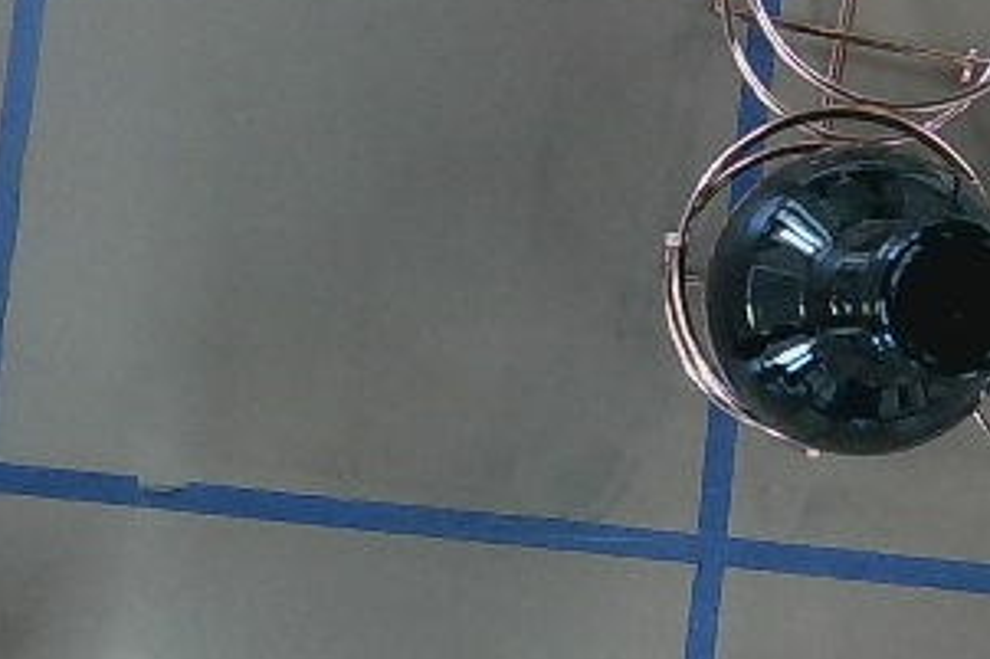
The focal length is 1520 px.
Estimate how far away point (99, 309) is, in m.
0.501
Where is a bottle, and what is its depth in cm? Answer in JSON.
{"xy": [870, 296], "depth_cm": 25.2}
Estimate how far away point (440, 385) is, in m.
0.500
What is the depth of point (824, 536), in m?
0.499
